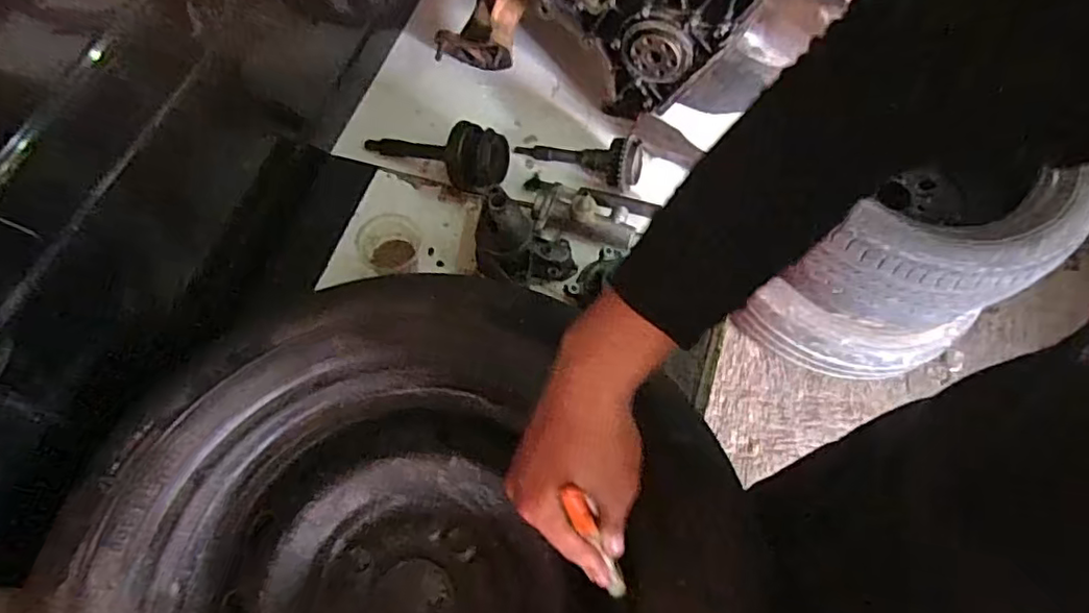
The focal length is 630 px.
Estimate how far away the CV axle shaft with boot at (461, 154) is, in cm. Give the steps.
Edge pixels: (366, 140), (484, 191)
Real span across the line of sight ≈ 16.5 cm
Span in pixels = √((484 - 366)² + (191 - 140)²) = 129 px
Distance from the camera = focal length × real span / span in pixels = 630 × 16.5 / 129 = 80.6 cm
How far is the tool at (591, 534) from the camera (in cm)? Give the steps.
Edge pixels: (567, 485), (618, 598)
Real span across the line of sight ≈ 8.2 cm
Span in pixels = √((618 - 567)² + (598 - 485)²) = 124 px
Distance from the camera = focal length × real span / span in pixels = 630 × 8.2 / 124 = 41.7 cm
